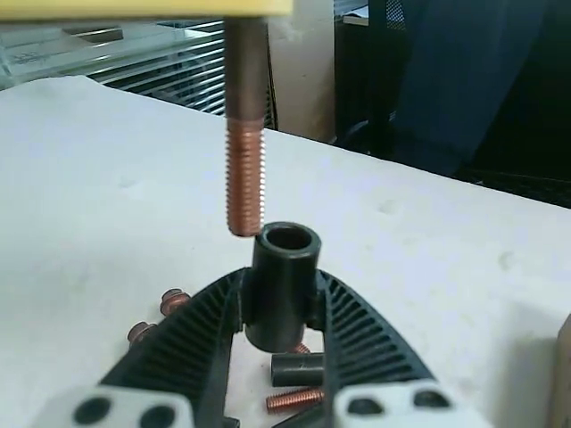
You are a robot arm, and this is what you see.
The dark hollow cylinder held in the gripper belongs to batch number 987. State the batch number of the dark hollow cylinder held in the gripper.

Batch number 987.

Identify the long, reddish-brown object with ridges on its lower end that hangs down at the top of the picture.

It is a copper-coloured bolt with a threaded end.

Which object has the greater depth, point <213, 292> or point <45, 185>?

Point <45, 185>.

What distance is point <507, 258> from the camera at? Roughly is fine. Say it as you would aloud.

Thirty-one centimetres.

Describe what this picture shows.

A gripper holds a dark hollow cylinder near a hanging threaded rod, above a white table with more copper-coloured bolts and dark cylinders scattered on it.

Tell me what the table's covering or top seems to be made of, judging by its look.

It looks like a smooth, white material, possibly a laminate or plastic sheet.

